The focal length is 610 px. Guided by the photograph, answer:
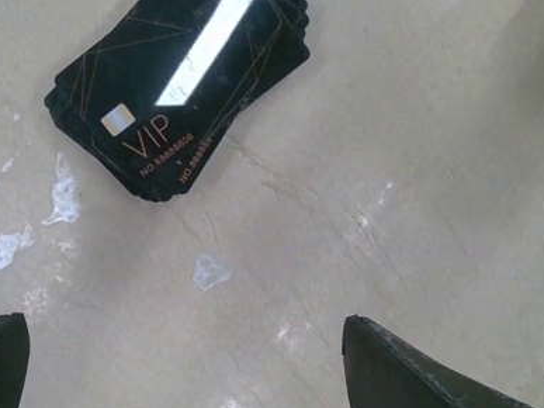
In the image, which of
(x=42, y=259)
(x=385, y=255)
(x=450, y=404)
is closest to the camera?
(x=450, y=404)

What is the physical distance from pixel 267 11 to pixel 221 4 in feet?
0.059

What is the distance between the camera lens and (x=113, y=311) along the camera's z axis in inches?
10.29

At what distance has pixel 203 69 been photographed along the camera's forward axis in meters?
0.232

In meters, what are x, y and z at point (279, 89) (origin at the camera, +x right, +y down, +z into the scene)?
(0.002, -0.049, 0.263)

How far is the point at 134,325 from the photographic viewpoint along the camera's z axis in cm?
26.4

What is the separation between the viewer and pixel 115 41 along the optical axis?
0.226 meters

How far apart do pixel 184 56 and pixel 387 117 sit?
95 millimetres

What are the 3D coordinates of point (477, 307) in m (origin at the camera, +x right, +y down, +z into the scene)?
(0.095, 0.049, 0.291)

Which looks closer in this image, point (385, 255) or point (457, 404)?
point (457, 404)

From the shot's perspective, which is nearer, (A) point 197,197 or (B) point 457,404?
(B) point 457,404

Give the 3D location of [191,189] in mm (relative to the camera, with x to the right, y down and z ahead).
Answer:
(-35, -6, 261)

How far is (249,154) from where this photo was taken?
26.4 centimetres

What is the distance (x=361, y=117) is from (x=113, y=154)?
0.110m

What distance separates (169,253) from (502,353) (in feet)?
0.545

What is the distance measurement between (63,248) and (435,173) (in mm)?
168

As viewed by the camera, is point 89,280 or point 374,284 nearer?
point 89,280

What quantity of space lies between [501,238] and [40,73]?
218mm

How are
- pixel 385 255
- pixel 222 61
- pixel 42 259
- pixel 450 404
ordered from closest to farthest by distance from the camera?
pixel 450 404, pixel 222 61, pixel 42 259, pixel 385 255

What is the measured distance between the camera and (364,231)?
10.91 inches

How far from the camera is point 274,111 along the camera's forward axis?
10.39 inches

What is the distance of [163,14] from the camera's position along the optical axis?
0.228 metres

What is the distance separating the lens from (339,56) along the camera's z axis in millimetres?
266
